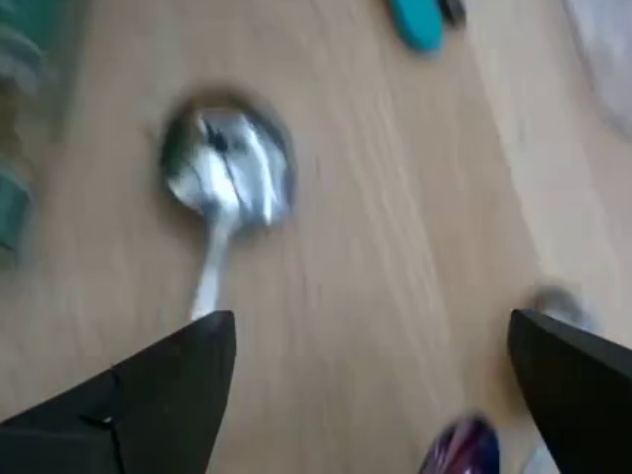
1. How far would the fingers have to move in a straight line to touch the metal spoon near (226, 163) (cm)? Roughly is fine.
around 6 centimeters
